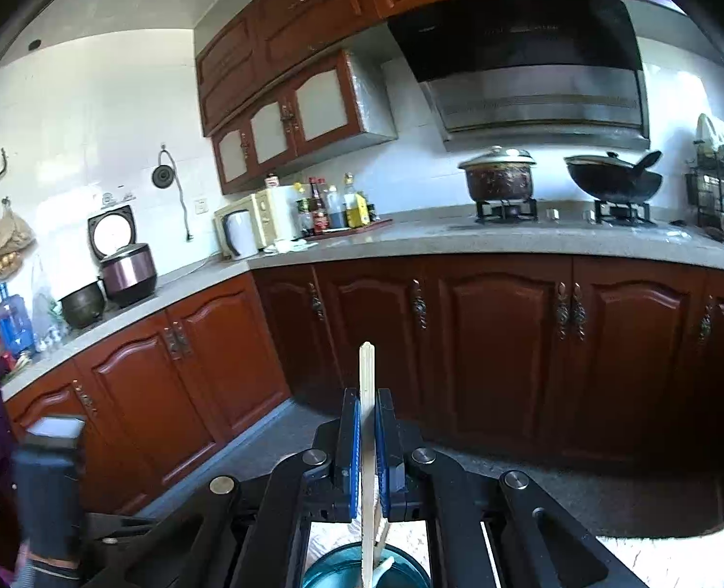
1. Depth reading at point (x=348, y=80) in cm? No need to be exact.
96
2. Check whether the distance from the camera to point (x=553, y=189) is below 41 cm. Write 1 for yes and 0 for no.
0
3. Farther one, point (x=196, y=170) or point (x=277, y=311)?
point (x=196, y=170)
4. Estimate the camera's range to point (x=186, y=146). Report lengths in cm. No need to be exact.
140
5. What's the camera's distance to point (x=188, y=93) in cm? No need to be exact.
134
